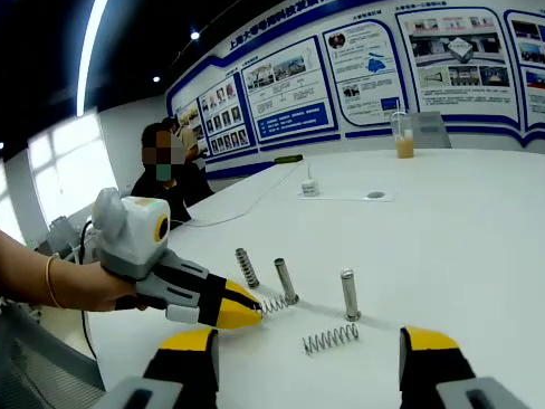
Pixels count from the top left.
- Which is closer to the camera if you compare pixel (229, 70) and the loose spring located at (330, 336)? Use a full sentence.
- Of pixel (229, 70) and the loose spring located at (330, 336), nearest the camera position is the loose spring located at (330, 336).
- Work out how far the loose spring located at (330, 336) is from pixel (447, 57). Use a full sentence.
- The segment joining the loose spring located at (330, 336) and pixel (447, 57) has a length of 221.3 cm.
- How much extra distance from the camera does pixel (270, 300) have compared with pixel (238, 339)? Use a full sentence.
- From the camera, pixel (270, 300) is more distant than pixel (238, 339) by 5.0 cm.
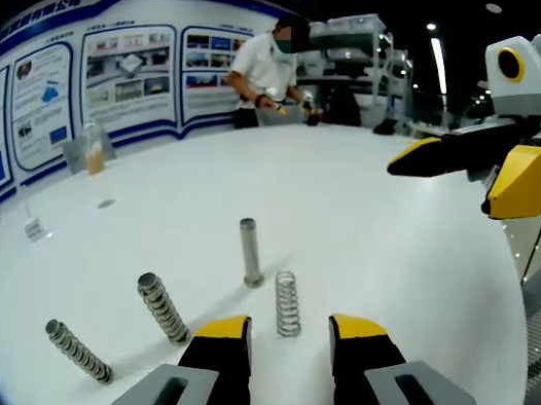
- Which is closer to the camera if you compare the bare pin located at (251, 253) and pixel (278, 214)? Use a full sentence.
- Of the bare pin located at (251, 253) and pixel (278, 214), nearest the camera position is the bare pin located at (251, 253).
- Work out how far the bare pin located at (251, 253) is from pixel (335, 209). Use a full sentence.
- The segment joining the bare pin located at (251, 253) and pixel (335, 209) has a length of 17.2 cm.
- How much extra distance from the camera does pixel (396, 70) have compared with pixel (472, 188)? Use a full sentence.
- From the camera, pixel (396, 70) is more distant than pixel (472, 188) by 217.4 cm.
